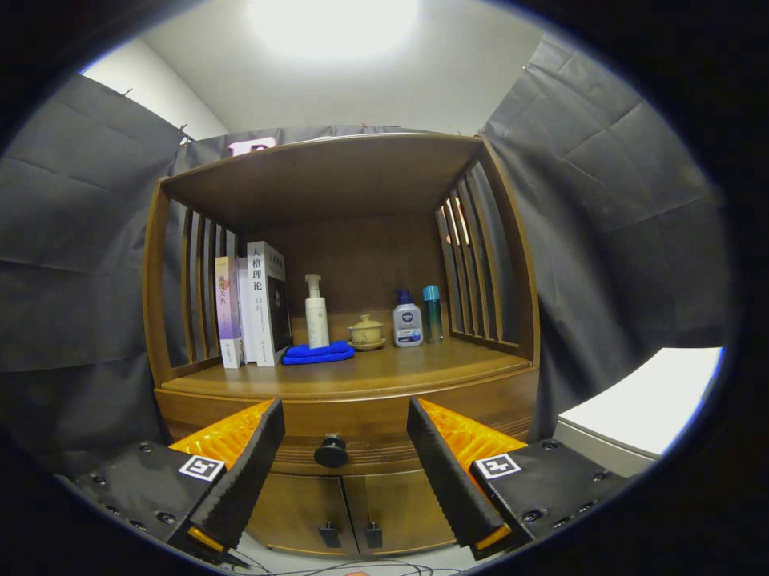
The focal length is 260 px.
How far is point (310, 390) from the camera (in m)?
0.302
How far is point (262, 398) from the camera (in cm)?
28.8
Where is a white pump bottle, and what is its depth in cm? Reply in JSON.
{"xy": [316, 318], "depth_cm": 54.3}
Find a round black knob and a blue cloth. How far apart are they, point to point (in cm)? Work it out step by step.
Round black knob: at (331, 453), depth: about 22.8 cm
Blue cloth: at (302, 354), depth: about 46.6 cm
Offset in the image plane: about 9.4 cm
Depth offset = 46.6 - 22.8 = 23.8 cm
Distance = sqrt(offset in the image plane^2 + depth offset^2) = sqrt(9.4^2 + 23.8^2) = 25.6 cm
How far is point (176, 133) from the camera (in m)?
1.010
